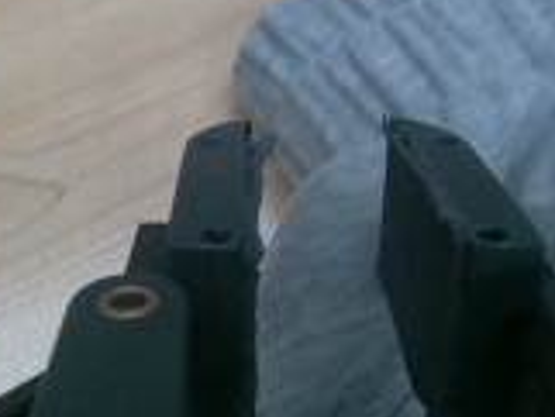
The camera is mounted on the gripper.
far object pixel <229, 329> vs the waistband near <477, 12> = the waistband near <477, 12>
pixel <122, 122> z-depth = 15.4 centimeters
pixel <191, 218> observed depth = 8.2 centimeters
the waistband near <477, 12> distance from pixel <91, 304> = 12.0 centimeters
distance pixel <122, 122> to pixel <187, 260> = 8.4 centimeters
viewer distance to pixel <91, 304> = 7.1 centimeters
depth at pixel <187, 260> = 7.7 centimeters
pixel <184, 260> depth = 7.7 centimeters
